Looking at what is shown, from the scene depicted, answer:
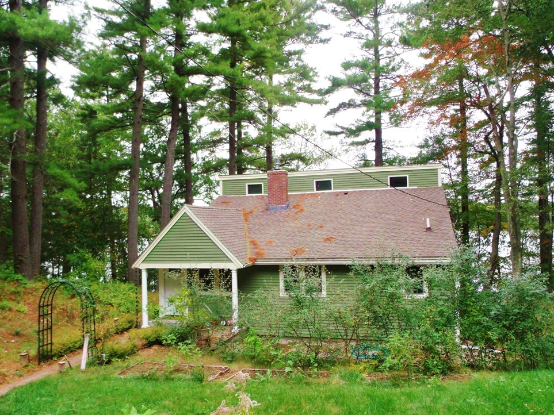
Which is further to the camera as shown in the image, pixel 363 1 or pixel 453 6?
pixel 363 1

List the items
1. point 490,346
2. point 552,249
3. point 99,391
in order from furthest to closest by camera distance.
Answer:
1. point 552,249
2. point 490,346
3. point 99,391

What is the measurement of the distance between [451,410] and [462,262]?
369 cm

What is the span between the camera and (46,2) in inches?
580

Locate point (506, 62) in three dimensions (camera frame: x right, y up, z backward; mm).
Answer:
(8193, 5164, -13583)

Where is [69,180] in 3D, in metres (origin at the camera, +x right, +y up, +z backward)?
(-7.26, 0.93, -13.17)

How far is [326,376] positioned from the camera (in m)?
7.47

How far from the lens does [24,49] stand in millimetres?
14002

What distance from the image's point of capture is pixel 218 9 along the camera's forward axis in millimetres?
16490

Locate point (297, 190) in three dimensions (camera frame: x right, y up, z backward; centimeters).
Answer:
(95, 80, -1792)

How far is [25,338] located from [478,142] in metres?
21.8

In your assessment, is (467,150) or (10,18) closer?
(10,18)

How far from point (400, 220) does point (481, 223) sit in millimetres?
12911

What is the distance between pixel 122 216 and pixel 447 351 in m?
20.9

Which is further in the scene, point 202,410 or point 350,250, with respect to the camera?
point 350,250

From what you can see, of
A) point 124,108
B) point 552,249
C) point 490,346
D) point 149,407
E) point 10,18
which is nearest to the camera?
point 149,407

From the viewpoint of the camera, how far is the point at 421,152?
2304cm

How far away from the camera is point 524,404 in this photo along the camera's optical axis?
4.81 metres

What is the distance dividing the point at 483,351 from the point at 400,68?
18591 millimetres

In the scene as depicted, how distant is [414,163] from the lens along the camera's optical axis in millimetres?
23187

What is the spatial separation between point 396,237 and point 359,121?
12248 millimetres

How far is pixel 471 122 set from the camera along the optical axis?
20.6 metres

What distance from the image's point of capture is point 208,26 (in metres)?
16.2
